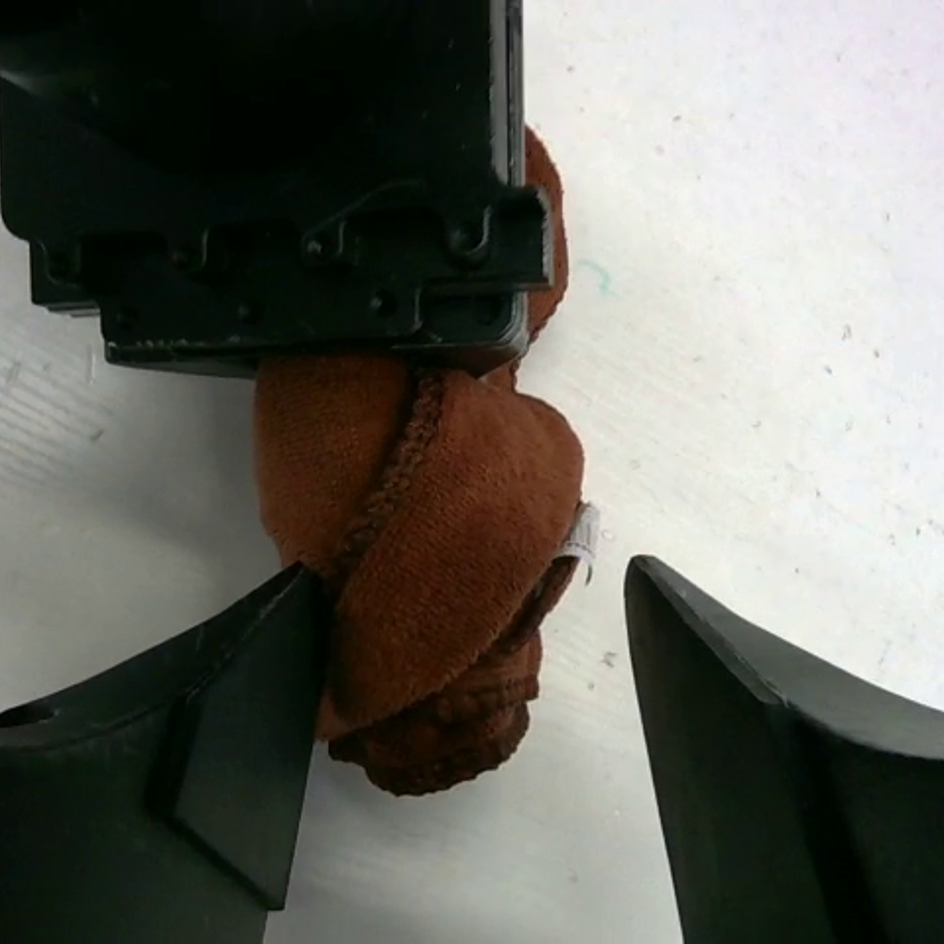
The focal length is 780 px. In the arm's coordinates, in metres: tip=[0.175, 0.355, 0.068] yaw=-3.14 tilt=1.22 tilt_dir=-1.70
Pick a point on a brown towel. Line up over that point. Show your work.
Brown towel: at (423, 486)
Where the gripper would land: (478, 577)
Gap right in the image ≈ -0.017 m
Gap up in the image ≈ 0.010 m
Image right, in the arm's axes = (cos(yaw), sin(yaw)) = (cos(-3.14), sin(-3.14)) = (-1.000, -0.002)
Image up, in the arm's axes = (-sin(yaw), cos(yaw)) = (0.002, -1.000)
Move = gap right × image right + gap up × image up = -0.017 × (-1.000, -0.002) + 0.010 × (0.002, -1.000) = (0.017, -0.010) m
New position = tip + move = (0.175, 0.355) + (0.017, -0.010) = (0.192, 0.345) m
Length of the move = √(0.017² + (-0.010)²) = 0.01972 m
Already lined up (within 0.02 m)? 0.01972 < 0.02, so yes
